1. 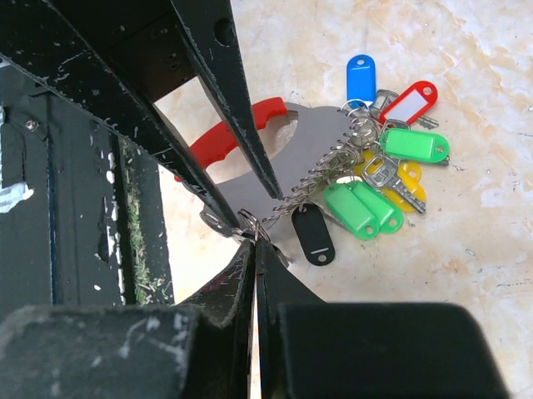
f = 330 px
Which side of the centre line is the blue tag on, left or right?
right
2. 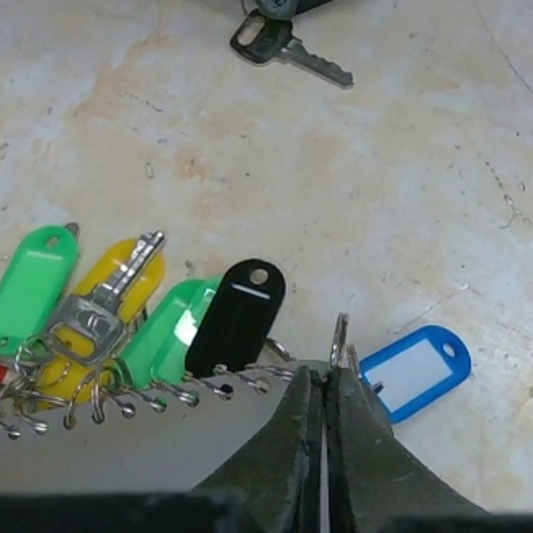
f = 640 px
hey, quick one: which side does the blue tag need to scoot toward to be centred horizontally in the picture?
left
